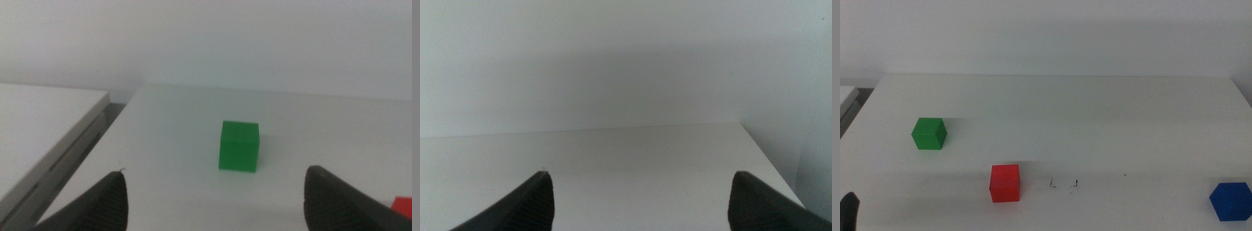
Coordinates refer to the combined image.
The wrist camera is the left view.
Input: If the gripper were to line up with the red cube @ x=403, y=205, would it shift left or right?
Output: Right!
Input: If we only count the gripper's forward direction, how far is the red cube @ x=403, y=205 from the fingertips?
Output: Roughly 4.7 in.
